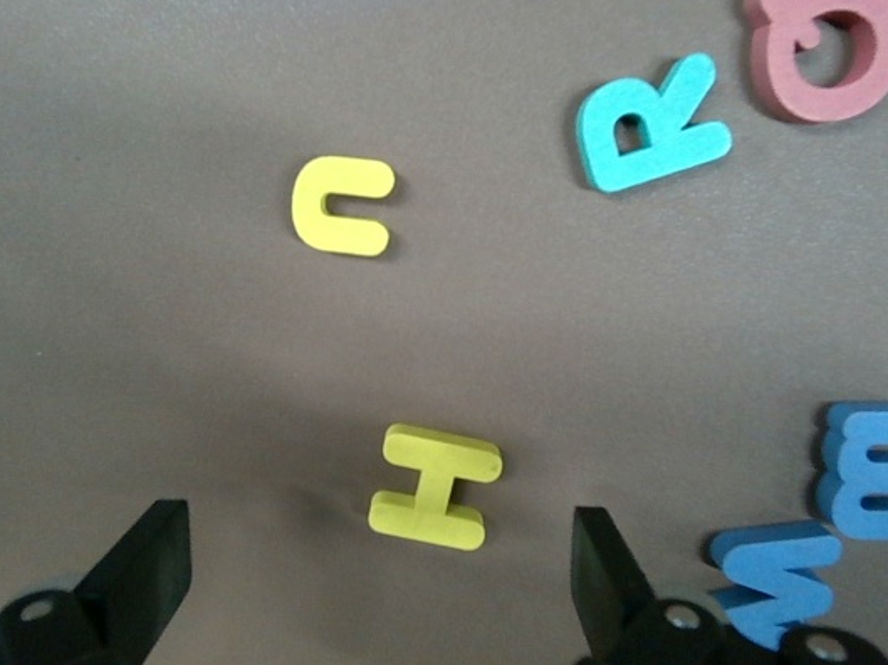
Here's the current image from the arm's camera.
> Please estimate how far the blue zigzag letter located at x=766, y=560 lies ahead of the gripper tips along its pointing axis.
0.4 inches
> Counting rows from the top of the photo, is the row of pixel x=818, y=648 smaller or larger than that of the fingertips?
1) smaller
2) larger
2) larger
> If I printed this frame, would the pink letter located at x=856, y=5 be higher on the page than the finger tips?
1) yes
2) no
1) yes
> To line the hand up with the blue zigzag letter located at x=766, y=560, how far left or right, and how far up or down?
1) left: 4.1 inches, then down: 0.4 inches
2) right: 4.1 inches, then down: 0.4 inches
2) right: 4.1 inches, then down: 0.4 inches
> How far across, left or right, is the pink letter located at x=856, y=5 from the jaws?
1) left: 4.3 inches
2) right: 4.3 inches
2) right: 4.3 inches
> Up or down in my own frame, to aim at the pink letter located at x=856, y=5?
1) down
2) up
2) up
